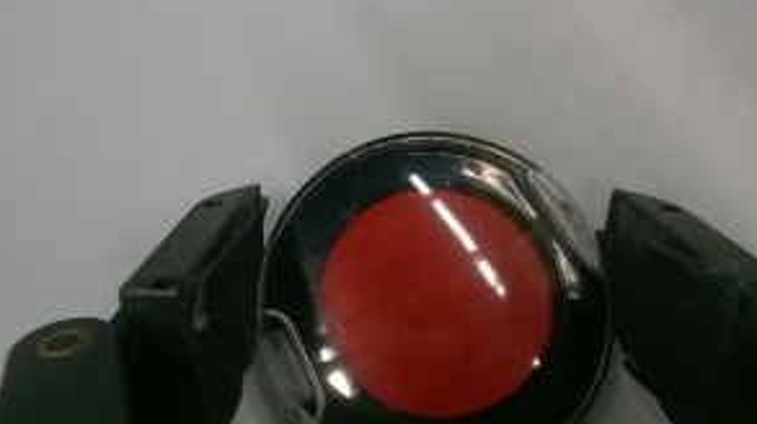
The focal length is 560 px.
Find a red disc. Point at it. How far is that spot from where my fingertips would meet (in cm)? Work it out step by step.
Where the fingertips would meet: at (420, 231), depth ≈ 11.2 cm
Red disc: at (435, 272), depth ≈ 8.6 cm
Forward = object depth − fingertip depth = 8.6 − 11.2 = -2.6 cm
Right of the fingertips ≈ 0.0 cm
Down from the fingertips ≈ 0.5 cm
Distance = √(forward² + right² + down²) = √((-2.6)² + 0.0² + 0.5²) = 2.6 cm
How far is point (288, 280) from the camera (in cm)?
8.7
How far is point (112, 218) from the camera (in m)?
0.111
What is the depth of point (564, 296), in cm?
8.5
